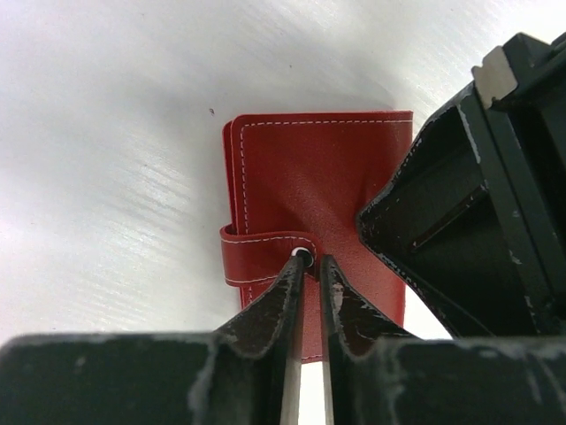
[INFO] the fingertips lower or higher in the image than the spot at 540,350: higher
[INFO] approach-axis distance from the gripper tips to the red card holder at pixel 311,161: 2.7 centimeters
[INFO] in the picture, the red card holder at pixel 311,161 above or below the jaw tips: above
